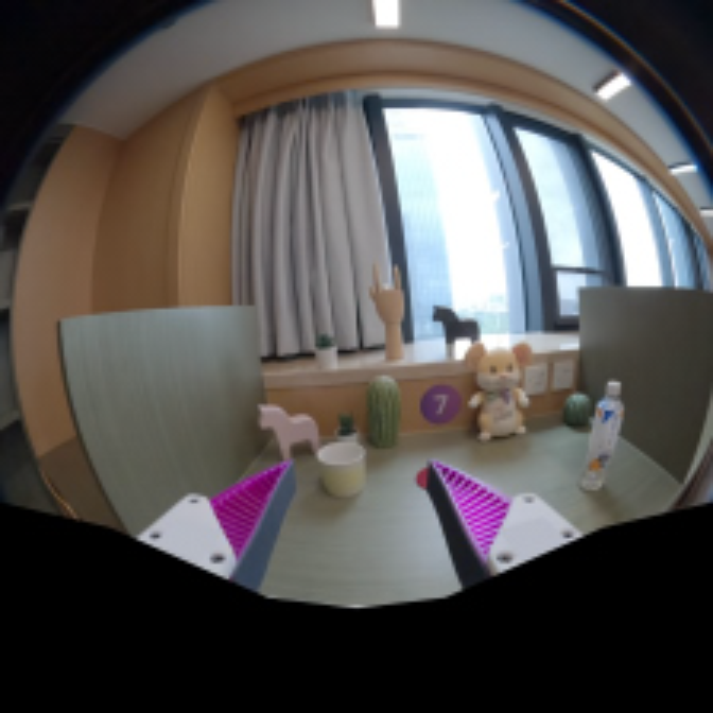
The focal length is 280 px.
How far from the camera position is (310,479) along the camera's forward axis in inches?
22.98

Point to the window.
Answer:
(479, 218)

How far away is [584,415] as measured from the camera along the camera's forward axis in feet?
1.863

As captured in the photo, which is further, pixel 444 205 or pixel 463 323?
pixel 444 205

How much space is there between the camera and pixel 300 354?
1.073 meters

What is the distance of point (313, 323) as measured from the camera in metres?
1.021

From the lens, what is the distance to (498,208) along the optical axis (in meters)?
1.224

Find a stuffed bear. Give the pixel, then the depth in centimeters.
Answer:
[501,393], 63.9 centimeters

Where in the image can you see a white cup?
(342, 469)

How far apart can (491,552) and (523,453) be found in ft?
2.057

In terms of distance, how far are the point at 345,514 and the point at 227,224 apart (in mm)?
1174

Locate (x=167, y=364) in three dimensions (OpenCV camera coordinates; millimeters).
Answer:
(-317, 15, 385)

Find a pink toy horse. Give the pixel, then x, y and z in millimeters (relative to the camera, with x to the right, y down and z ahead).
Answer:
[291,428], at (-162, 178, 655)

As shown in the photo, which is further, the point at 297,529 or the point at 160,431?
the point at 297,529

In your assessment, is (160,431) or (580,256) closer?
(160,431)

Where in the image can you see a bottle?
[603,437]

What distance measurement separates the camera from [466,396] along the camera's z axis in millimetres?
743

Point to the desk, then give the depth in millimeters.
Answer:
(367, 549), 360 millimeters

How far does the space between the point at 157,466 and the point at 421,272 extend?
1.288 metres

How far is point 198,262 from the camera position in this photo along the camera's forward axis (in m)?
0.850

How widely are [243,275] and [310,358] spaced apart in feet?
1.484

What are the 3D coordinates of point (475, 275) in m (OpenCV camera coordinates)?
(0.604, -0.409, 1.290)

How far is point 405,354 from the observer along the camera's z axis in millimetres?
903
